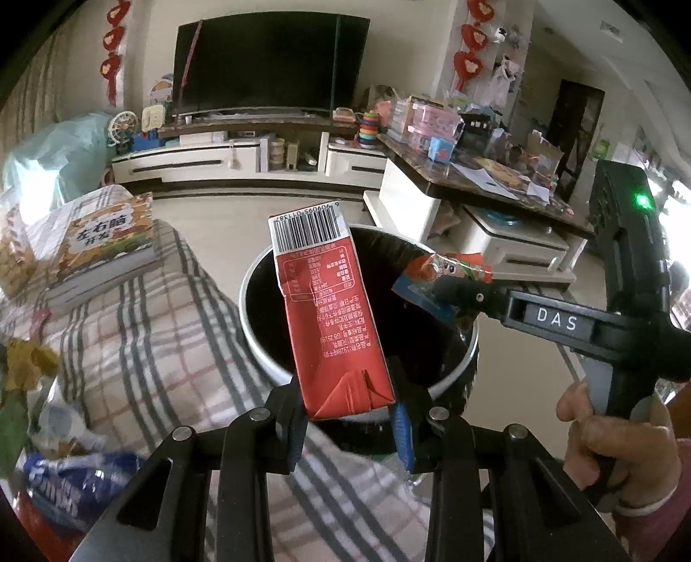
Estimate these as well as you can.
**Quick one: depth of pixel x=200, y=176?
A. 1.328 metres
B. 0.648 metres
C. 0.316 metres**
A

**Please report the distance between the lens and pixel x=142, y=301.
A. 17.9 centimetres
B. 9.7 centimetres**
A

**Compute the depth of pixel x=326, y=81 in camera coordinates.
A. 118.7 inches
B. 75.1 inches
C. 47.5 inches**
C

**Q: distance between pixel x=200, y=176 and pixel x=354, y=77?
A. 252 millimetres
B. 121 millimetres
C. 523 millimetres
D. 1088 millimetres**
D

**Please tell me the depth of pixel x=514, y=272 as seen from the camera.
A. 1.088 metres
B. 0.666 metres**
A

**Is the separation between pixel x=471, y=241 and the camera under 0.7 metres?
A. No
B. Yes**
A

